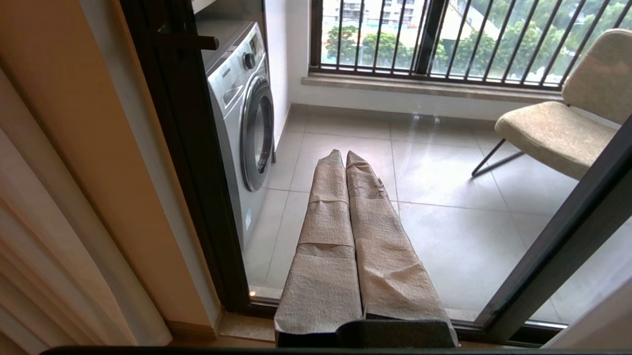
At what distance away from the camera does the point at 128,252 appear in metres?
0.836

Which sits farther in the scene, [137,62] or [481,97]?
[481,97]

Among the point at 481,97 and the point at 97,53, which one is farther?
the point at 481,97

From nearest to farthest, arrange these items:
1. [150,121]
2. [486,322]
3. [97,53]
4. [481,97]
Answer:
[97,53] < [150,121] < [486,322] < [481,97]

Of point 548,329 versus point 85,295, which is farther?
point 548,329

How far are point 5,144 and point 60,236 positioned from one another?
21.2cm

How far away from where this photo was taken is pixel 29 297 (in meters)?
0.745

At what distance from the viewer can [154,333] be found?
3.373 feet

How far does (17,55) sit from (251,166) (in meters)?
0.730

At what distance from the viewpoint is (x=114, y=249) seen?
0.797 metres

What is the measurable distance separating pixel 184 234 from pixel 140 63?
0.438 metres

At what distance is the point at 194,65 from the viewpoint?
580 millimetres

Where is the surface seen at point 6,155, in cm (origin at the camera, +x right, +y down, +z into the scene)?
(-51.9, -5.5, 52.8)

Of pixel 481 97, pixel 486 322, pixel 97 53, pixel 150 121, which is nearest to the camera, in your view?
pixel 97 53

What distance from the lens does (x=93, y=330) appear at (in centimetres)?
85.4

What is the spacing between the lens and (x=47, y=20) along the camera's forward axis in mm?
463

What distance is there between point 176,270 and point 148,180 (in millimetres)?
325

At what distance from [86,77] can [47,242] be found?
36.1 cm

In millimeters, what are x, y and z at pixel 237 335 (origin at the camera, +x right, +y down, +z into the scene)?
(-281, 521, 1127)

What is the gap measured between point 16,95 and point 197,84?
28.9 centimetres

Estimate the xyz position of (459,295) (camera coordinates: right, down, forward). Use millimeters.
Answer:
(557, 425, 1257)

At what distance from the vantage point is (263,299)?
3.879ft

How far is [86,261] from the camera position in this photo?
2.319ft
